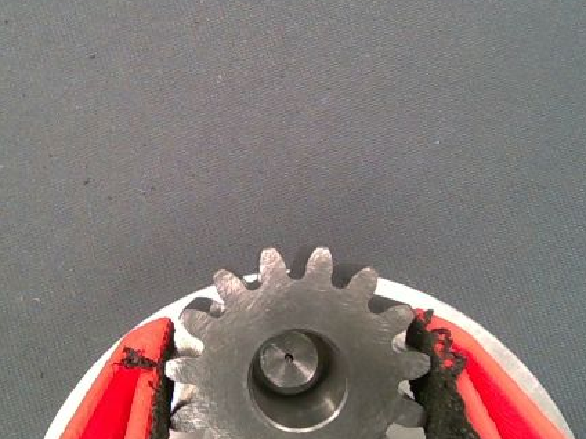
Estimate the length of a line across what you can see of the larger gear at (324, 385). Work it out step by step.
Real span ~ 3.6 cm
Opposite edges: (178, 357), (415, 403)
Apparent span = sqrt((415 - 178)**2 + (403 - 357)**2) = 241 px
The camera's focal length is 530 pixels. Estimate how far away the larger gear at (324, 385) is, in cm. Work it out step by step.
Distance = focal length * real span / apparent span = 530 * 3.6 / 241 = 7.9 cm
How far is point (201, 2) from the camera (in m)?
0.14
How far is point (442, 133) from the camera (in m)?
0.14
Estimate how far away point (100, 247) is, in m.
0.13
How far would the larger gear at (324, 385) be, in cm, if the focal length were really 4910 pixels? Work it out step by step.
Distance = focal length * real span / apparent span = 4910 * 3.6 / 241 = 73.3 cm
